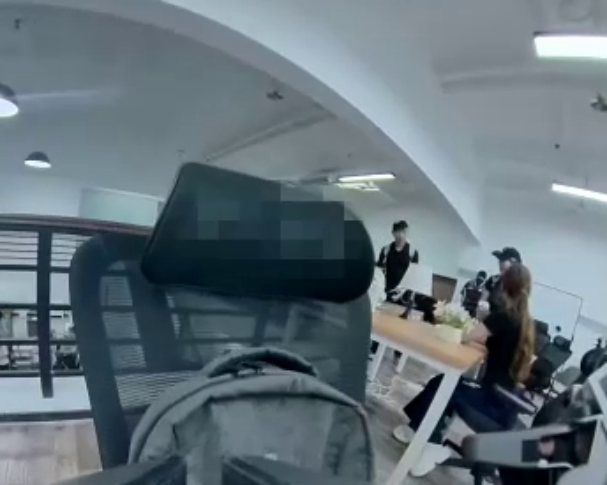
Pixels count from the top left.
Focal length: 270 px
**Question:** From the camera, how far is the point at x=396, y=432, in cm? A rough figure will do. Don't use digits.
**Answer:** one hundred eighty-eight centimetres

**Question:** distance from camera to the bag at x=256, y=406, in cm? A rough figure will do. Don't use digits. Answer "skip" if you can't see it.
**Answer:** twenty-three centimetres

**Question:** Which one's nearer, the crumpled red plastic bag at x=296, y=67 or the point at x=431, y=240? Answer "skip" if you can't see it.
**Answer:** skip

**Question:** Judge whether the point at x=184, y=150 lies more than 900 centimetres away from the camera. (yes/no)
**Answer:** no

